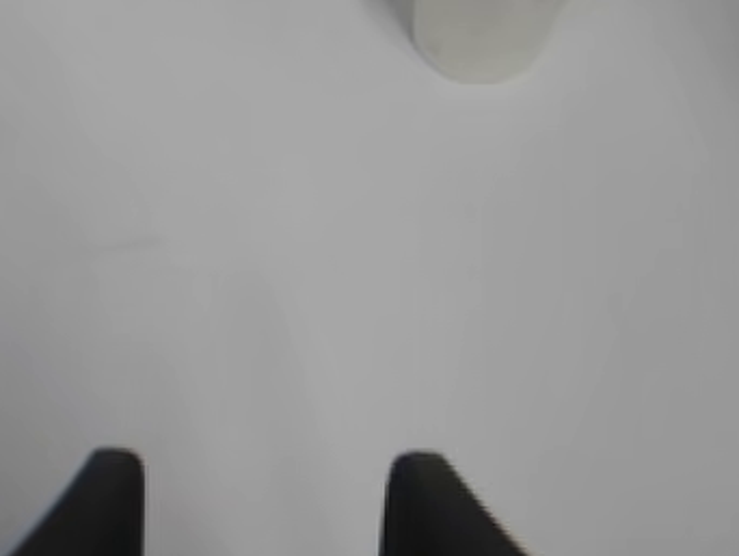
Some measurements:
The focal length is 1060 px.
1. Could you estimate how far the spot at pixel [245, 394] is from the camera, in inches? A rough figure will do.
14 in
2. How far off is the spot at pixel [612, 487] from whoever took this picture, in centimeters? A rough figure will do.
35 cm
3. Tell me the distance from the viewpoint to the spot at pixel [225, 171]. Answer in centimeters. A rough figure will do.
39 cm
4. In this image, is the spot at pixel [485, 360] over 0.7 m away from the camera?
no
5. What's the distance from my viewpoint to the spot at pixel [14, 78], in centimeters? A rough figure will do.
41 cm
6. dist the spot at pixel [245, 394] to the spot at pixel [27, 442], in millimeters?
72 mm
